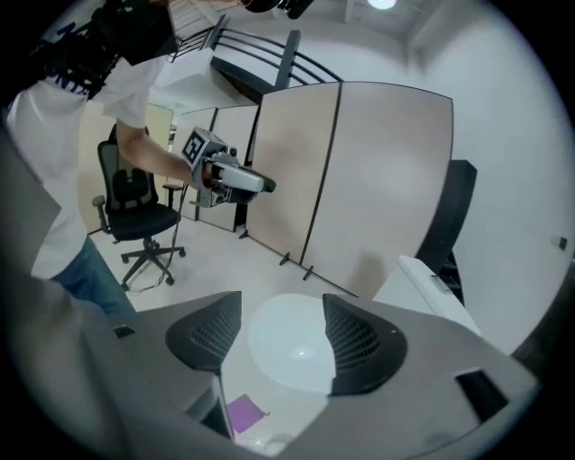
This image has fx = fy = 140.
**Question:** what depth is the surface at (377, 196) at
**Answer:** 84.9 cm

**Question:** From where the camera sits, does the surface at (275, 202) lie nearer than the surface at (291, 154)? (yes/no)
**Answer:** No

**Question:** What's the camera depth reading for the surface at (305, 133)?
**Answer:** 105.7 cm

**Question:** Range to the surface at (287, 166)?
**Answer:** 123.6 cm

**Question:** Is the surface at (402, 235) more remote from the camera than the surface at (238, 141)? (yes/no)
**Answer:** No

